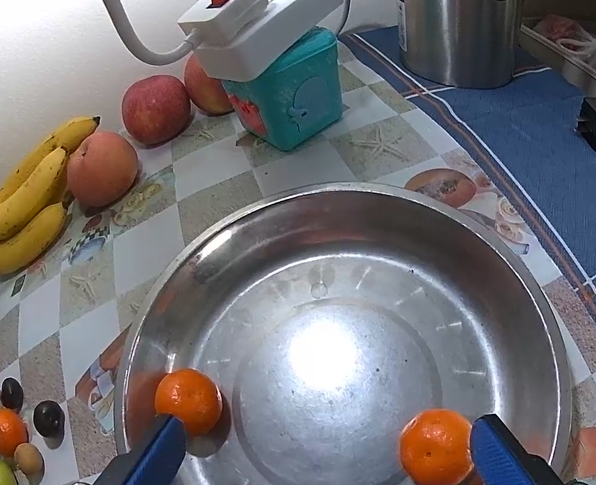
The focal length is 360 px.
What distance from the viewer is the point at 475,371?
0.161m

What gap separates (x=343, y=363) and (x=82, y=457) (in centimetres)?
19.7

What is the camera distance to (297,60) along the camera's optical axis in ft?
0.749

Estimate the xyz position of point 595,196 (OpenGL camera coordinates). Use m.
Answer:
(0.228, 0.051, -0.206)

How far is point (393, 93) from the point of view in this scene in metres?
0.312

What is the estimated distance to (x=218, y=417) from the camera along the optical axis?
0.168 meters

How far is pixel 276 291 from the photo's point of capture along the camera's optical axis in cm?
21.6

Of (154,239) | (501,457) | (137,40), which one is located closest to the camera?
(501,457)

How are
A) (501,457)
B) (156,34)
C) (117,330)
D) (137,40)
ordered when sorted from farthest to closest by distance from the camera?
(156,34)
(117,330)
(137,40)
(501,457)

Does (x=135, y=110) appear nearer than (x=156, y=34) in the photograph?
Yes

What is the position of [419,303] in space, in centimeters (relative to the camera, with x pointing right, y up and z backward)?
(6.8, -3.3, -19.1)

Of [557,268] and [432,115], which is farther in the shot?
[432,115]

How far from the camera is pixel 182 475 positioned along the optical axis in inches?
6.20

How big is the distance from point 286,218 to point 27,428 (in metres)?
0.274

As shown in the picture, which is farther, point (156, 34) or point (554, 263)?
point (156, 34)

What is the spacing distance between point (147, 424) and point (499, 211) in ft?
0.842

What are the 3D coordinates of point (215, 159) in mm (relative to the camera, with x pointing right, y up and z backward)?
(-74, 76, -308)

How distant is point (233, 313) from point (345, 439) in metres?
0.100

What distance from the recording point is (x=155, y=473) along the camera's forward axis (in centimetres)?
7.7

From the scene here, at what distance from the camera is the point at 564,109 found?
269 millimetres

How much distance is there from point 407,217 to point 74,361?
0.850ft

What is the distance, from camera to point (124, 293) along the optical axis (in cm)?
24.7

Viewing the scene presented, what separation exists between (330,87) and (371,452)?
0.259m
